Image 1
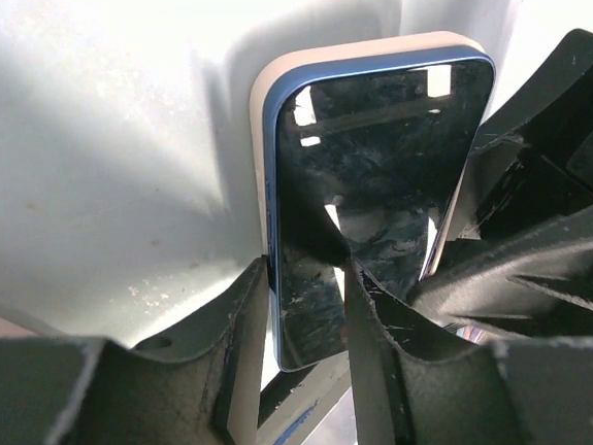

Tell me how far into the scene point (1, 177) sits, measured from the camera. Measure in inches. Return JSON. {"result_in": 3.1}
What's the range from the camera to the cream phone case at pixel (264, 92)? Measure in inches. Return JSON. {"result_in": 4.0}
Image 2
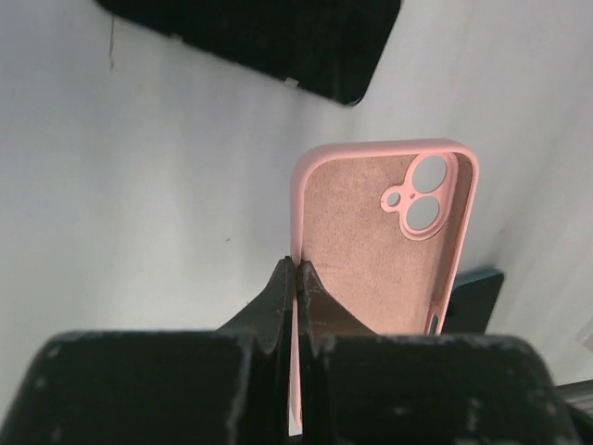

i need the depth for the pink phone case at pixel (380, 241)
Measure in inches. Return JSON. {"result_in": 6.3}
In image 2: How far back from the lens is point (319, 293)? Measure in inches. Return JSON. {"result_in": 4.1}
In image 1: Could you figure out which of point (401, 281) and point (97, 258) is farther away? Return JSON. {"result": "point (401, 281)"}
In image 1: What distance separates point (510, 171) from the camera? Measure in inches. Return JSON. {"result_in": 6.8}
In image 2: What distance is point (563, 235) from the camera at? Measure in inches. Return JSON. {"result_in": 14.9}
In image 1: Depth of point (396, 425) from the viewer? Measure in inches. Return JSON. {"result_in": 2.5}
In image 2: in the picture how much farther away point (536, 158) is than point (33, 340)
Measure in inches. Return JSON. {"result_in": 3.8}
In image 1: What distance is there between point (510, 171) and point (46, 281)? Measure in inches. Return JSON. {"result_in": 6.9}
